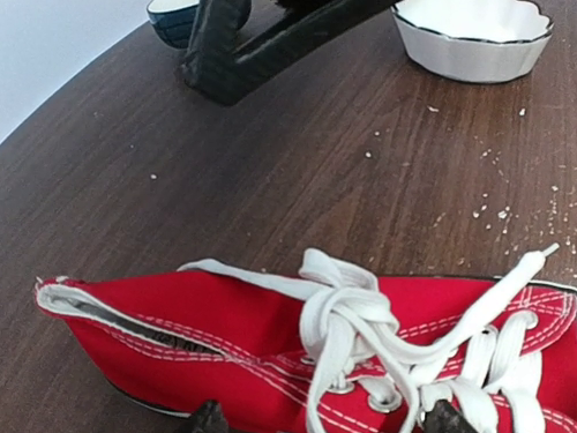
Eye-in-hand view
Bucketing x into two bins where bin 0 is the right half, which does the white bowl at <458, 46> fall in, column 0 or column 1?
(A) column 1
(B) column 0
(B)
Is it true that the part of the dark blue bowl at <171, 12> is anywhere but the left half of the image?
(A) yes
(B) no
(B)
